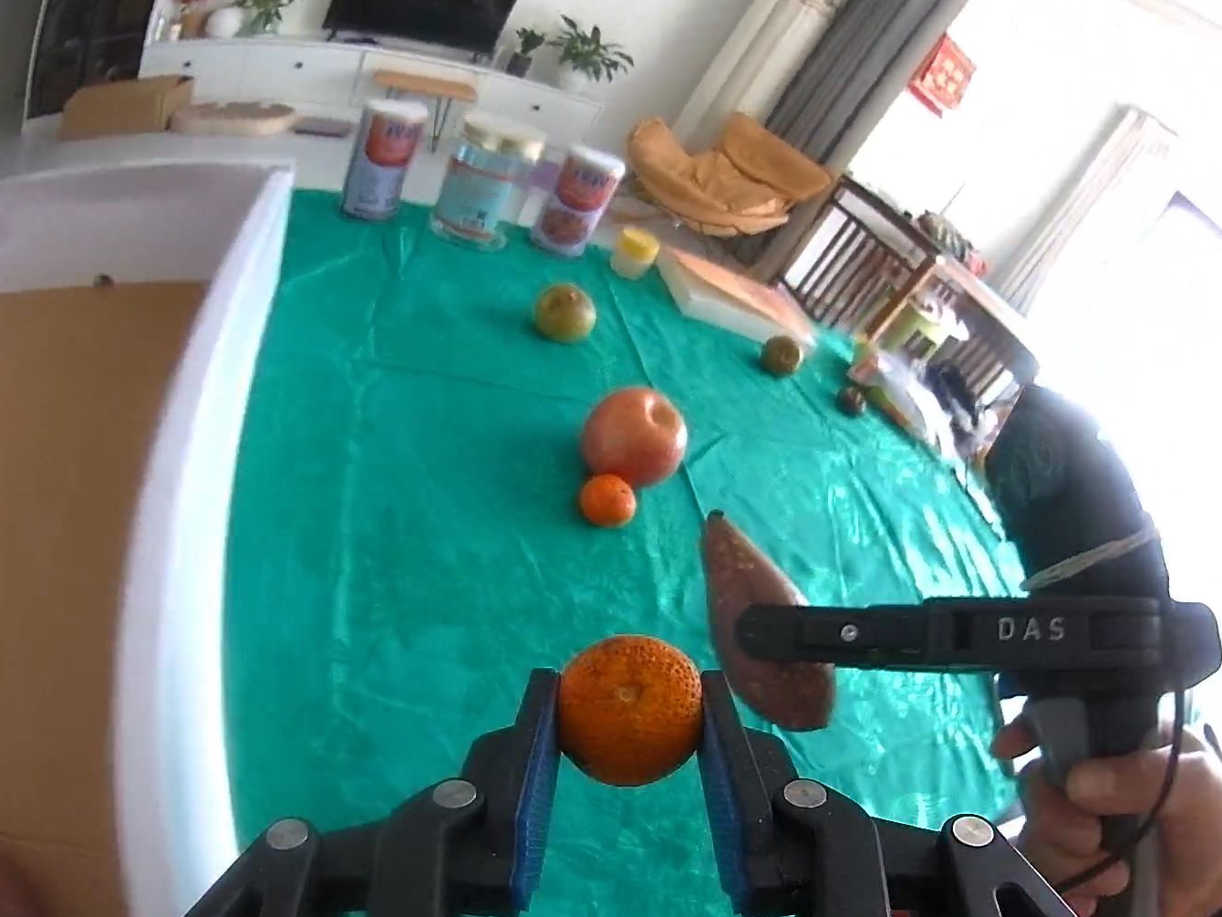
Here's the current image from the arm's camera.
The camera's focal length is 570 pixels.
The estimated depth of the small orange @ <628, 693> from the camera is 0.11m.
For the small orange @ <628, 693>, the width is 0.03m.
The breadth of the apple @ <633, 433> is about 0.07m.
Out of the green fruit @ <563, 310> and the apple @ <633, 433>, closest to the camera is the apple.
